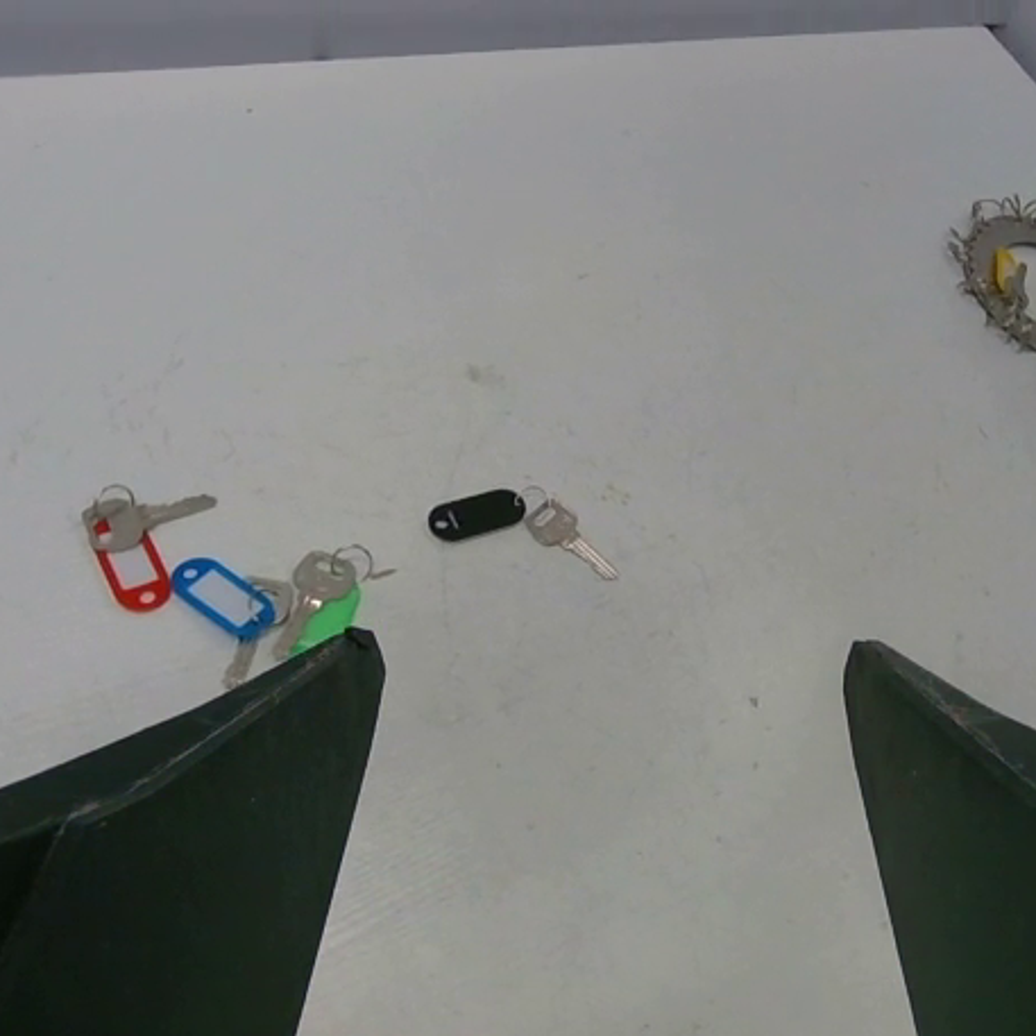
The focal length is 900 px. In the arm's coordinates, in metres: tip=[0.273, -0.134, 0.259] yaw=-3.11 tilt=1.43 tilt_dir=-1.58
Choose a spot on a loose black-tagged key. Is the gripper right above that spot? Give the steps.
Loose black-tagged key: pixel (508, 522)
Where the gripper would land: (453, 902)
Error right in the picture ~ 0.004 m
Error up in the picture ~ 0.174 m
Picture right, in the arm's axes = (cos(yaw), sin(yaw)) = (cos(-3.11), sin(-3.11)) = (-1.000, -0.032)
Picture up, in the arm's axes = (-sin(yaw), cos(yaw)) = (0.032, -1.000)
Move = error right * picture right + error up * picture up = 0.004 * (-1.000, -0.032) + 0.174 * (0.032, -1.000) = (0.002, -0.174) m
Goal = tip + move = (0.273, -0.134) + (0.002, -0.174) = (0.275, -0.308) m
Length of the move = sqrt(0.002**2 + (-0.174)**2) = 0.174 m
Lined up (within 0.02 m)? 0.174 >= 0.02, so no
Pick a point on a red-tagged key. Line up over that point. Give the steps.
Red-tagged key: pixel (128, 558)
Where the gripper would land: (453, 902)
Error right in the picture ~ -0.155 m
Error up in the picture ~ 0.128 m
Picture right, in the arm's axes = (cos(yaw), sin(yaw)) = (cos(-3.11), sin(-3.11)) = (-1.000, -0.032)
Picture up, in the arm's axes = (-sin(yaw), cos(yaw)) = (0.032, -1.000)
Move = error right * picture right + error up * picture up = -0.155 * (-1.000, -0.032) + 0.128 * (0.032, -1.000) = (0.159, -0.123) m
Goal = tip + move = (0.273, -0.134) + (0.159, -0.123) = (0.432, -0.257) m
Length of the move = sqrt(0.159**2 + (-0.123)**2) = 0.201 m
Lined up before the move (within 0.02 m)? 0.201 >= 0.02, so no
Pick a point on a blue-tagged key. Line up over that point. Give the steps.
Blue-tagged key: pixel (214, 592)
Where the gripper would land: (453, 902)
Error right in the picture ~ -0.117 m
Error up in the picture ~ 0.117 m
Picture right, in the arm's axes = (cos(yaw), sin(yaw)) = (cos(-3.11), sin(-3.11)) = (-1.000, -0.032)
Picture up, in the arm's axes = (-sin(yaw), cos(yaw)) = (0.032, -1.000)
Move = error right * picture right + error up * picture up = -0.117 * (-1.000, -0.032) + 0.117 * (0.032, -1.000) = (0.121, -0.113) m
Goal = tip + move = (0.273, -0.134) + (0.121, -0.113) = (0.394, -0.247) m
Length of the move = sqrt(0.121**2 + (-0.113)**2) = 0.166 m
Lined up before the move (within 0.02 m)? 0.166 >= 0.02, so no
